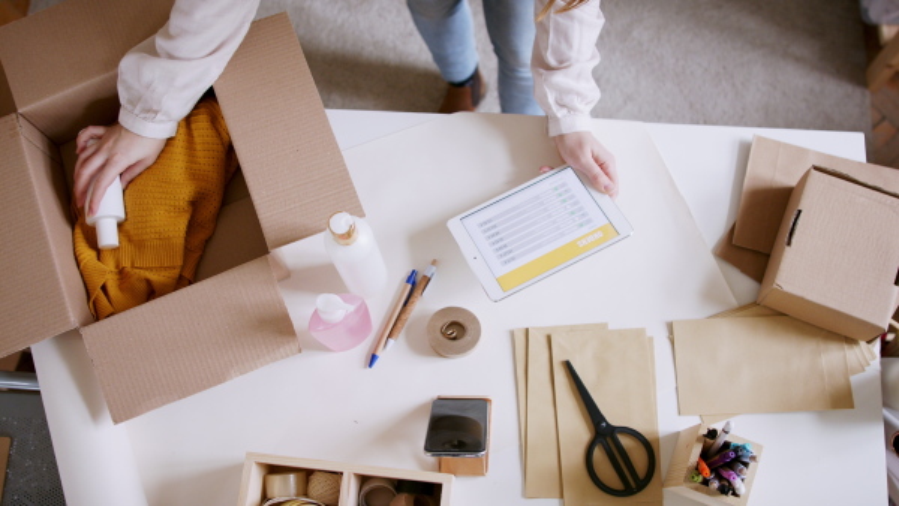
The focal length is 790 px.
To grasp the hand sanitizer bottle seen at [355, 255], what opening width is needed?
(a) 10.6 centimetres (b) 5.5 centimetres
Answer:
(b)
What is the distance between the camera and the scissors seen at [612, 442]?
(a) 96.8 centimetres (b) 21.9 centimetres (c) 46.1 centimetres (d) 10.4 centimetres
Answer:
(a)
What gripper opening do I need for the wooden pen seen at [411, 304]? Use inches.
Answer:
0.5 inches.
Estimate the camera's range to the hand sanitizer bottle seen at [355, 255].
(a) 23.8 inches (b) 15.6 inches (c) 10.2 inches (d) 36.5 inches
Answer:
(d)
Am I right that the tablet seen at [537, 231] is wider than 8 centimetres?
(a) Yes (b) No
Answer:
(a)
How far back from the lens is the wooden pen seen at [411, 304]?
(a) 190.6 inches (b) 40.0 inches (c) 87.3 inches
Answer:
(b)
